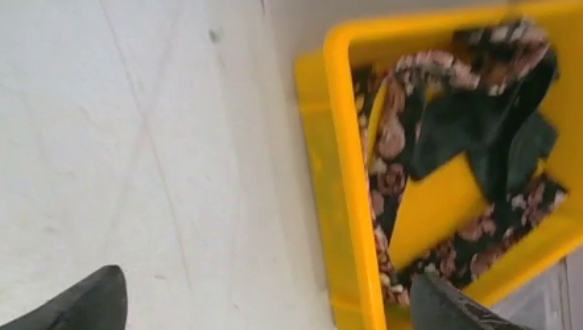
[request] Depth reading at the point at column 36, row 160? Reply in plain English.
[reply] The point at column 36, row 160 sits about 0.305 m away.
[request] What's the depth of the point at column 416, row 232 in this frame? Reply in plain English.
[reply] 0.510 m, roughly.
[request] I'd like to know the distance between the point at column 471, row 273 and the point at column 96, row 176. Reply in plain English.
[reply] It comes to 0.348 m.
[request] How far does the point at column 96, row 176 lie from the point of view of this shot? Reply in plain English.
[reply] About 0.326 m from the camera.
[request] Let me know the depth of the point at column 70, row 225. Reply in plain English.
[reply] The camera is 0.316 m from the point at column 70, row 225.
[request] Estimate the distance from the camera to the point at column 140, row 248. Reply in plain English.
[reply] Roughly 0.343 m.
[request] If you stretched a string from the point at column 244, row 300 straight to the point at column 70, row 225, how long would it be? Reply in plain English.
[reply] Straight line: 0.135 m.
